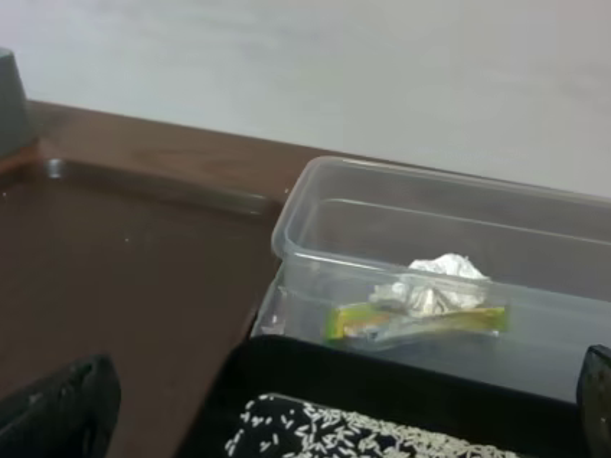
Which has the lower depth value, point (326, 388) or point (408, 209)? point (326, 388)
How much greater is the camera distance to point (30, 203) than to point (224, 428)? 0.195 meters
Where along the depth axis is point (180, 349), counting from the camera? 0.314 meters
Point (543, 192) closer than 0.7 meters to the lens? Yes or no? yes
